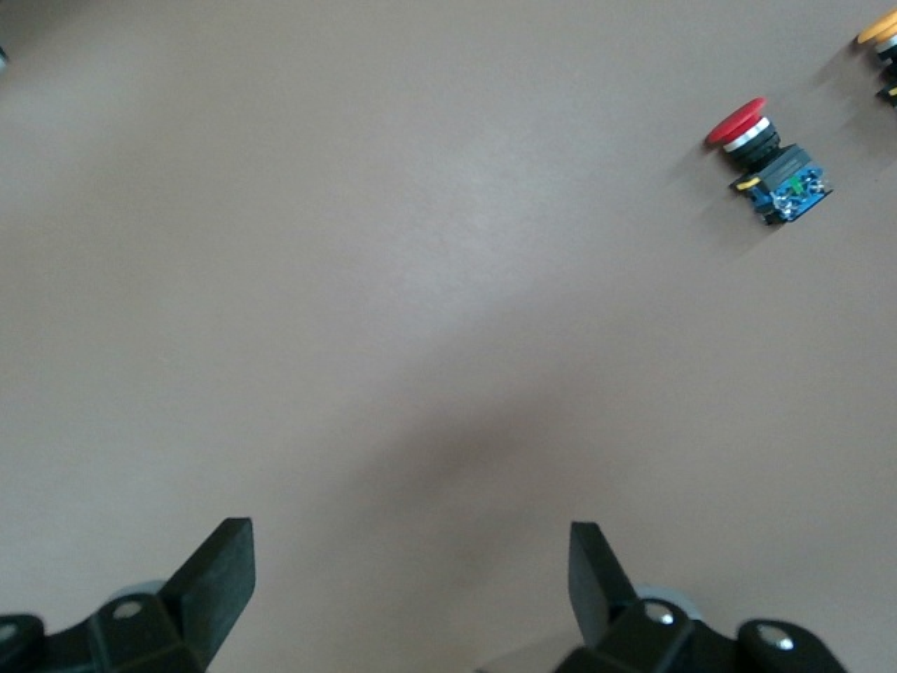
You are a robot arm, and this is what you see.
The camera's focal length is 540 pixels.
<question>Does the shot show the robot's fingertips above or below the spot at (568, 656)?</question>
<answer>The robot's fingertips appear above the spot at (568, 656) in the shot.</answer>
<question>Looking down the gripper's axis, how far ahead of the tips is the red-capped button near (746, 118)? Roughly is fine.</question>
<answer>About 20 centimeters, forward only.</answer>
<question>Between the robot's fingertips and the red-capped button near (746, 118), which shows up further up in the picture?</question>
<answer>The red-capped button near (746, 118) is further up in the picture.</answer>
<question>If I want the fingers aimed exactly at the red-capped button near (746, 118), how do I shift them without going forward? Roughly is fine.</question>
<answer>Needs 20 centimeters right and 18 centimeters up to point at the red-capped button near (746, 118).</answer>
